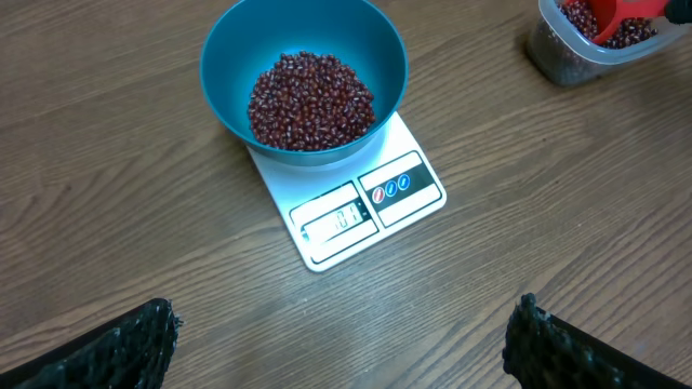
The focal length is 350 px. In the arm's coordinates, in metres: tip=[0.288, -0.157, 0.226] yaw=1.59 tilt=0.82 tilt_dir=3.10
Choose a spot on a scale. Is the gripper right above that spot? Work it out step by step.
Scale: at (368, 205)
Going straight down, the gripper lands at: (329, 326)
Offset right in the image ≈ 0.034 m
Offset up in the image ≈ 0.107 m
Image right, in the arm's axes = (cos(yaw), sin(yaw)) = (cos(1.59), sin(1.59)) = (-0.019, 1.000)
Image up, in the arm's axes = (-sin(yaw), cos(yaw)) = (-1.000, -0.019)
Move = offset right · image right + offset up · image up = 0.034 · (-0.019, 1.000) + 0.107 · (-1.000, -0.019) = (-0.108, 0.032) m
New position = tip + move = (0.288, -0.157) + (-0.108, 0.032) = (0.180, -0.125) m
Distance to move = √((-0.108)² + 0.032²) = 0.113 m
Lined up (within 0.02 m)? 0.113 ≥ 0.02, so no
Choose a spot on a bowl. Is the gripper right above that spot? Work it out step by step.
Bowl: at (216, 86)
Going straight down, the gripper lands at: (329, 326)
Offset right in the image ≈ -0.099 m
Offset up in the image ≈ 0.183 m
Image right, in the arm's axes = (cos(yaw), sin(yaw)) = (cos(1.59), sin(1.59)) = (-0.019, 1.000)
Image up, in the arm's axes = (-sin(yaw), cos(yaw)) = (-1.000, -0.019)
Move = offset right · image right + offset up · image up = -0.099 · (-0.019, 1.000) + 0.183 · (-1.000, -0.019) = (-0.181, -0.102) m
New position = tip + move = (0.288, -0.157) + (-0.181, -0.102) = (0.107, -0.259) m
Distance to move = √((-0.181)² + (-0.102)²) = 0.208 m
Lined up (within 0.02 m)? 0.208 ≥ 0.02, so no
